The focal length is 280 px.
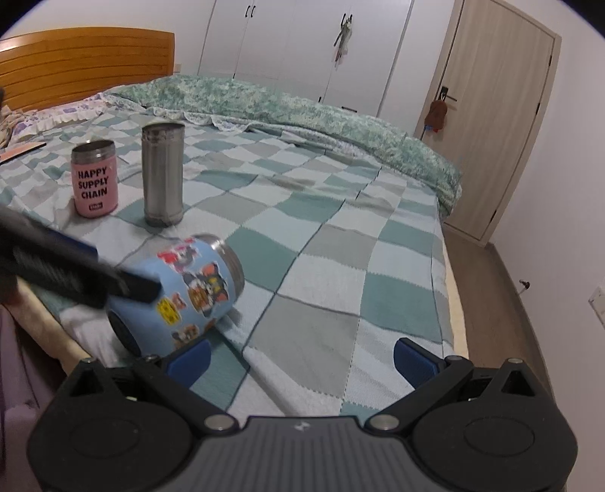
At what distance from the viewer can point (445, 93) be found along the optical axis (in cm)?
158.6

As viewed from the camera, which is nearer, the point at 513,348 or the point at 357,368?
the point at 357,368

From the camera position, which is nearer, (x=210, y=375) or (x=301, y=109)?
(x=210, y=375)

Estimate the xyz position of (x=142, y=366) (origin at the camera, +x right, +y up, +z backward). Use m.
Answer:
(-0.055, -0.032, -0.080)

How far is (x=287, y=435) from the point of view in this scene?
0.173 ft

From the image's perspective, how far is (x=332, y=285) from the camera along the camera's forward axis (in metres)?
0.35

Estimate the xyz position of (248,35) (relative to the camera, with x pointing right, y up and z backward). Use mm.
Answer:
(-484, 2077, -1764)

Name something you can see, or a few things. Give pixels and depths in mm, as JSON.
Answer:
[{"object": "light blue cup", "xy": [181, 295], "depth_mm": 197}, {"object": "green quilt", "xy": [302, 110], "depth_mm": 983}, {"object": "bedspread", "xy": [340, 302], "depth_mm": 323}, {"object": "tall steel tumbler", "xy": [163, 174], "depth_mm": 333}]

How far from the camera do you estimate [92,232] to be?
1.060 feet

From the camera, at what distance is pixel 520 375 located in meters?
0.07

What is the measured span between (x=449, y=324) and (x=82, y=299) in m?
0.37

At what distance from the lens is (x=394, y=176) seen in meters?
0.87

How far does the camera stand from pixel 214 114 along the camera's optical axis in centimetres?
104.1

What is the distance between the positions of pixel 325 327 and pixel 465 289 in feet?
5.13

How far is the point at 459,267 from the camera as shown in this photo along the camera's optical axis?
5.610 ft

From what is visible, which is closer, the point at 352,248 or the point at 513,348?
the point at 352,248

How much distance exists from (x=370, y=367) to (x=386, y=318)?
7.4cm

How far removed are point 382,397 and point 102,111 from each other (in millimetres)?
1596
